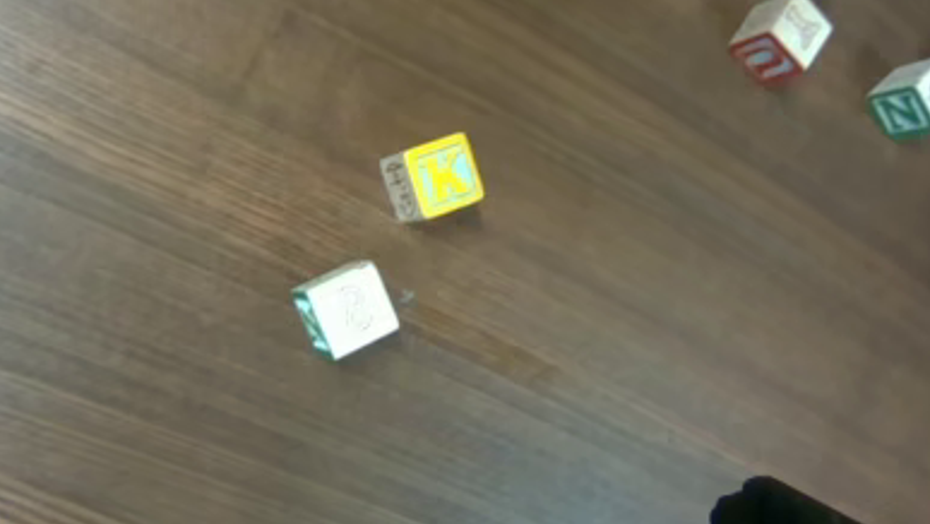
1. In the picture, would the yellow cube @ (x=433, y=179) be moved right or left to get to the baseball cube @ (x=779, y=39)?
Right
2. In the camera image, is the baseball cube @ (x=779, y=39) up or down from the yellow cube @ (x=433, y=179)?
Up
3. which direction does the baseball cube @ (x=779, y=39) need to be dragged to reach the pale cube @ (x=342, y=301), right or left?
Left
4. Against the yellow cube @ (x=433, y=179), is the pale cube @ (x=342, y=301) down or up in the picture?
Down
